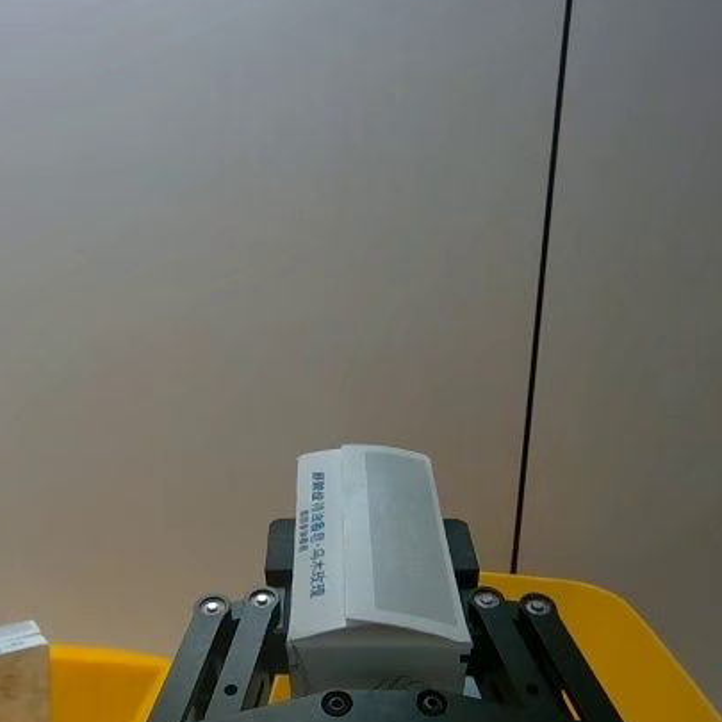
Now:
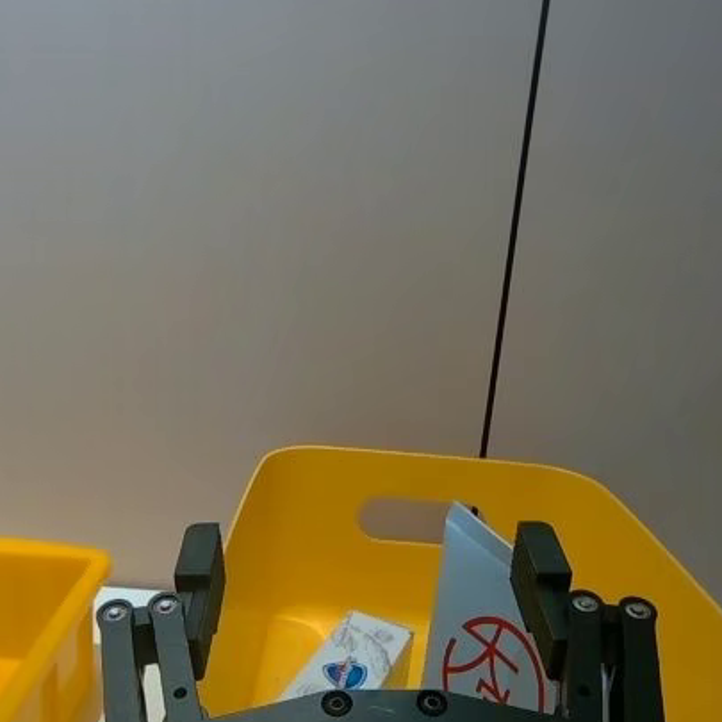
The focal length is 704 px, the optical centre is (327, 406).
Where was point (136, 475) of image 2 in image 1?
[199, 587]
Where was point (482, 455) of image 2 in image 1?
[512, 571]
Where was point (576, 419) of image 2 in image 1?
[599, 535]
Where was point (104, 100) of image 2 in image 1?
[179, 269]
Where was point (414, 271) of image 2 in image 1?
[445, 405]
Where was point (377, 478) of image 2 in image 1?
hidden
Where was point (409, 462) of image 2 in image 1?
hidden
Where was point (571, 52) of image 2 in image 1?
[574, 219]
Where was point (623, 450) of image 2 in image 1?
[645, 563]
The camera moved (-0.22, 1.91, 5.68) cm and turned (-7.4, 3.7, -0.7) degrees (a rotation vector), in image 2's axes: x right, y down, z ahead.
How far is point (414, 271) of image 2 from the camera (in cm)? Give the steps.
Same point in image 1: (445, 405)
Lens distortion: small
Without the rotation = (445, 405) rotated by (7.4, -3.7, 0.7) degrees = (400, 315)
Disparity in y = 315 - 271 = 44 px
Pixels from centre = 315 - 406 = -91 px
Depth = (focal length × move down - pixels from centre × move ahead) / disparity = (704 × 1.91 - (-91) × 5.68) / 44 = (1344.64 - (-516.88)) / 44 = 1861.52 / 44 = 42.3 cm
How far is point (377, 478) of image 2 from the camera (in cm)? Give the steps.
Same point in image 1: hidden, so can't triangulate
Estimated depth ≈ 43.2 cm
